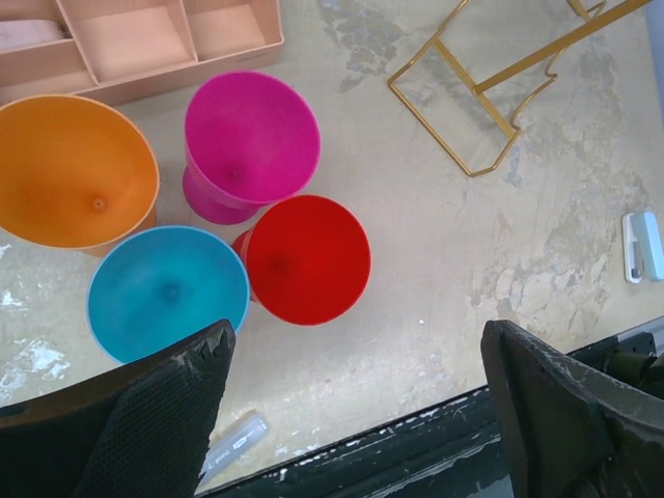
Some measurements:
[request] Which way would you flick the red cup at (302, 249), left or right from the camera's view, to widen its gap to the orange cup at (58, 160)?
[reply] right
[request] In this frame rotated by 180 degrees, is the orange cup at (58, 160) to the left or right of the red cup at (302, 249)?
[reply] right
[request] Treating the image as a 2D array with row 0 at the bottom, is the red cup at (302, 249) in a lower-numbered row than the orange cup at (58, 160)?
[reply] yes
